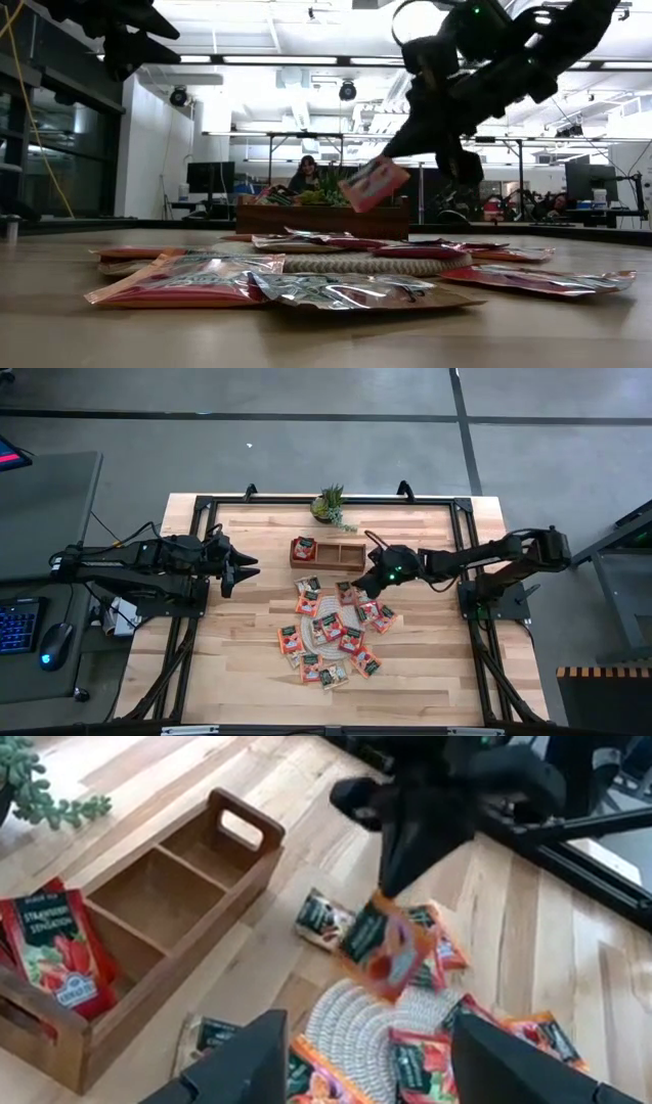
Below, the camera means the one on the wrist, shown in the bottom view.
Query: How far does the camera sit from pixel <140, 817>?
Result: 0.48 m.
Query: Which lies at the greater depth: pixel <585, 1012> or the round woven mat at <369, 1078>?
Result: Pixel <585, 1012>.
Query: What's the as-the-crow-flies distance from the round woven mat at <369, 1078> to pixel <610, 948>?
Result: 0.44 m.
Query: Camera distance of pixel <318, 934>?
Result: 0.46 m.
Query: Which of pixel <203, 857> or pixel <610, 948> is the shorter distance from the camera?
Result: Pixel <203, 857>.
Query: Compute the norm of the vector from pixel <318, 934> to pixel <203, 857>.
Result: 0.12 m.
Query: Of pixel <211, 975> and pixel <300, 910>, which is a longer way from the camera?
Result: Pixel <300, 910>.
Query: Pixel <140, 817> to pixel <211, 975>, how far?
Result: 0.18 m.
